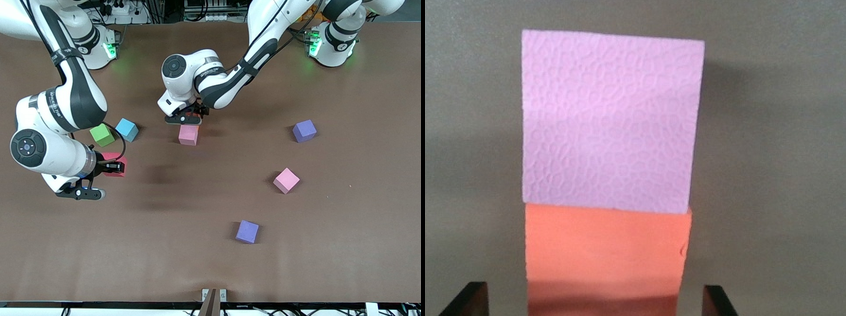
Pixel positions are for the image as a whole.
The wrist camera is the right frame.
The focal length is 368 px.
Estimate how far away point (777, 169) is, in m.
0.18
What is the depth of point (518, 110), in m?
0.18
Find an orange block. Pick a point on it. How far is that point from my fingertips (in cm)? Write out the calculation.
Where the fingertips would meet: pixel (595, 303), depth ≈ 16.4 cm
Orange block: pixel (605, 279), depth ≈ 14.0 cm
Ahead = object depth − fingertip depth = 14.0 − 16.4 = -2.4 cm
Right of the fingertips ≈ 0.5 cm
Down from the fingertips ≈ -1.8 cm
Straight-line distance = √(ahead² + right² + down²) = √((-2.4)² + 0.5² + (-1.8)²) = 3.0 cm
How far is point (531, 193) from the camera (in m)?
0.13
